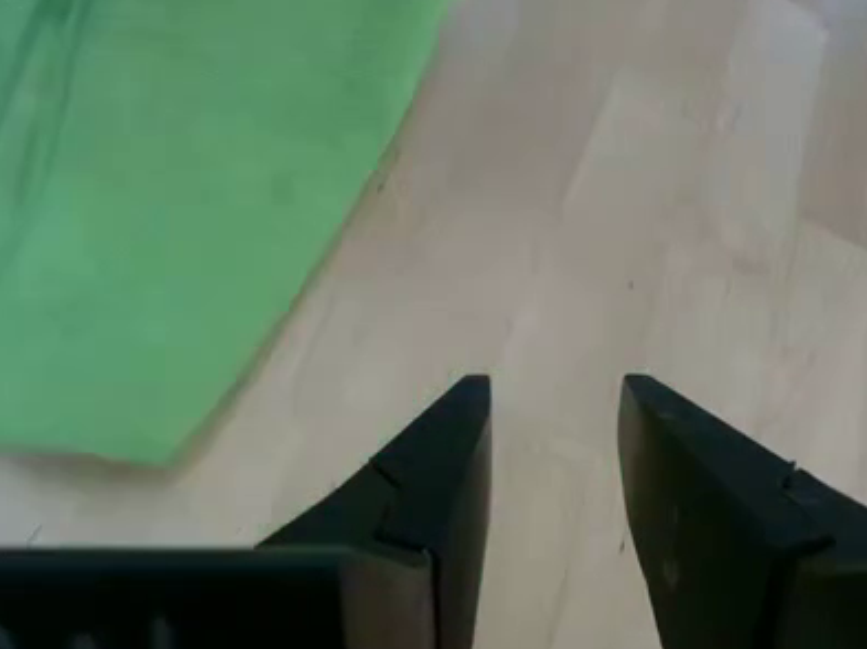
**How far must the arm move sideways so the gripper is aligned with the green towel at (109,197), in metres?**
left 0.138 m

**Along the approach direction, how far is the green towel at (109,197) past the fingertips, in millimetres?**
138 mm

